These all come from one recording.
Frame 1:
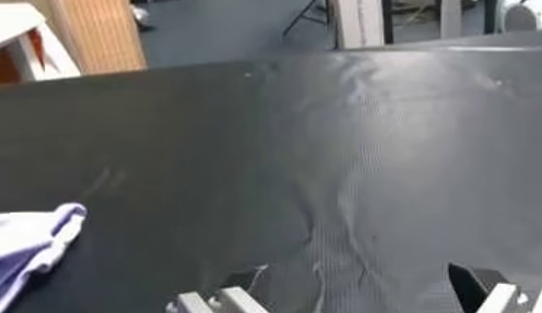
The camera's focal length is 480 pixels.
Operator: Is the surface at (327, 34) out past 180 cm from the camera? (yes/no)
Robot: Yes.
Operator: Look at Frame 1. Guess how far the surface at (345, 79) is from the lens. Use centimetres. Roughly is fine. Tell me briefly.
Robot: 53 cm from the camera.
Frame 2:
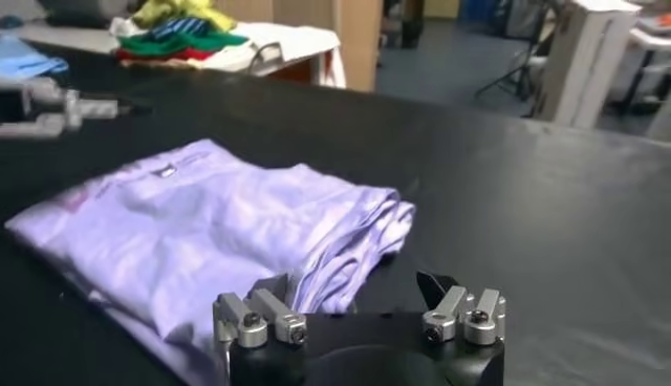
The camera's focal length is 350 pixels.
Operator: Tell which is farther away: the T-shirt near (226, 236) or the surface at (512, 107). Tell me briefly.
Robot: The surface at (512, 107) lies farther out.
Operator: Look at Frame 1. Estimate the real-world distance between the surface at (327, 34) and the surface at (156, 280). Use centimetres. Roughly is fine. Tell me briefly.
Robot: My estimate is 312 cm.
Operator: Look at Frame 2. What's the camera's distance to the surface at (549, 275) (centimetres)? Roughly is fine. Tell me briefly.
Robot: I'd say 26 cm.
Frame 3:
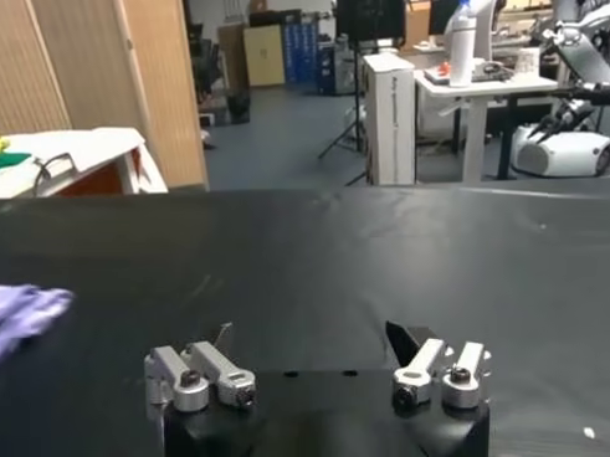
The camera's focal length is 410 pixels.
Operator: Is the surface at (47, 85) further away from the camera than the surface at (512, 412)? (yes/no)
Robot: Yes.
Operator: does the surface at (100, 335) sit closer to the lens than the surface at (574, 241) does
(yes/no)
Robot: Yes.
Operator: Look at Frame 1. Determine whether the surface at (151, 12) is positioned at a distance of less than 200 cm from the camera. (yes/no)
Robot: No.
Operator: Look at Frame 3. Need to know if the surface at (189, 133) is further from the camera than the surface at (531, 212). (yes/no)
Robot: Yes.
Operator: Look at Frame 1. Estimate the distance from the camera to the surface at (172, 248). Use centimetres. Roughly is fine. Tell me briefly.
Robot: The camera is 33 cm from the surface at (172, 248).
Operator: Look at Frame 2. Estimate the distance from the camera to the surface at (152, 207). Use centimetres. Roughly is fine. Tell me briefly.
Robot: 28 cm, roughly.
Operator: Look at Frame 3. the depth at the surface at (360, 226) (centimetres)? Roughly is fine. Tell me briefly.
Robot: 51 cm.
